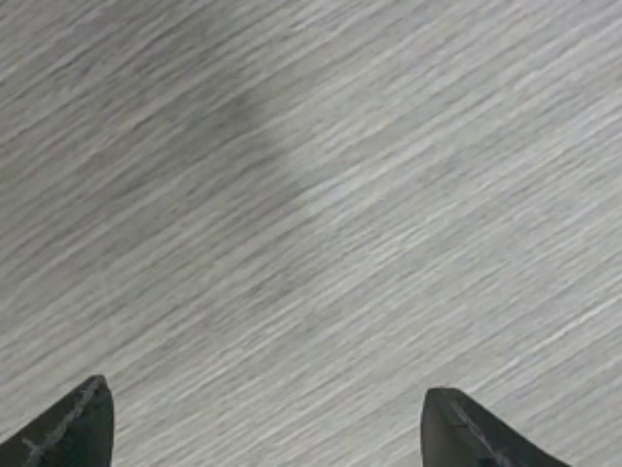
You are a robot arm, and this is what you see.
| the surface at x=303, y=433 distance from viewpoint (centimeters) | 23.3 |
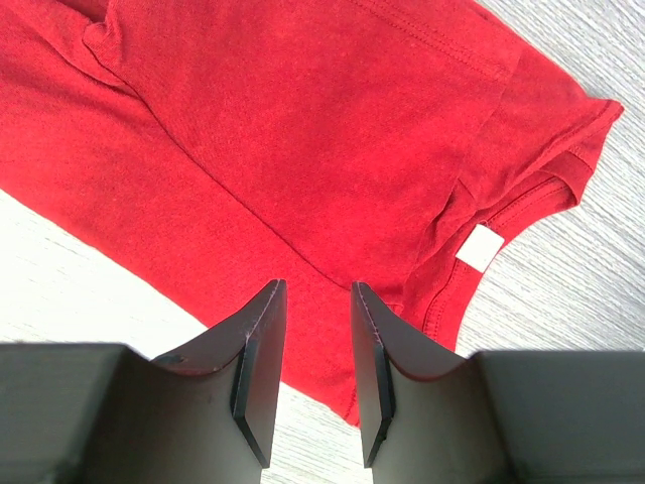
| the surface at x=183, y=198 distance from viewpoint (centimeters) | 22.0 |
